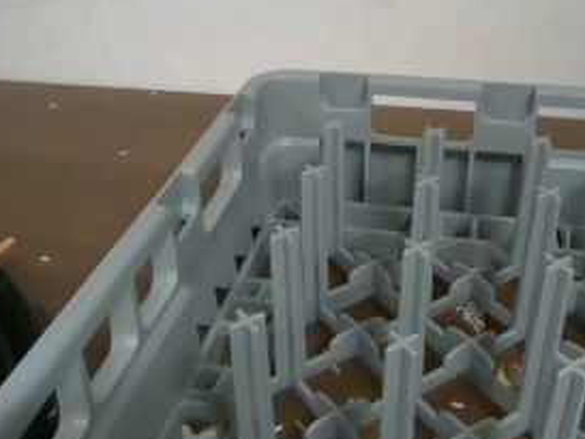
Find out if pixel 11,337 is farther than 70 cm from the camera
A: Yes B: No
B: No
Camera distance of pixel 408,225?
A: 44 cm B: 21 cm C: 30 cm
A: 44 cm
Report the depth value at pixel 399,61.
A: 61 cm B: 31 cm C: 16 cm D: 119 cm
A: 61 cm
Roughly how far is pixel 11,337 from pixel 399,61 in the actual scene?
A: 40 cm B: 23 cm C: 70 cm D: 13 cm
A: 40 cm
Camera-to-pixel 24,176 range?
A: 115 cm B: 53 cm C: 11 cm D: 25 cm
B: 53 cm
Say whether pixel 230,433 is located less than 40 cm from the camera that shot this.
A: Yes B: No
A: Yes
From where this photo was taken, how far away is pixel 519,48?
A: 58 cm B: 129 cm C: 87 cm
A: 58 cm
